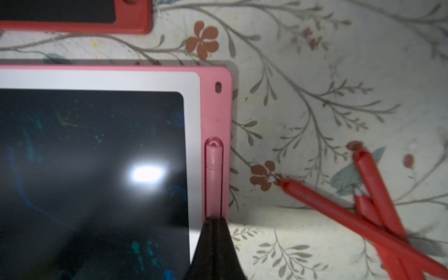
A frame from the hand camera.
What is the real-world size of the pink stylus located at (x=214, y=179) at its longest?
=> 0.046 m
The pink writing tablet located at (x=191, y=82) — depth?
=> 0.076 m
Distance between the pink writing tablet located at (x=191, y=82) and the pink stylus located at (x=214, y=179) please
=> 0.049 m
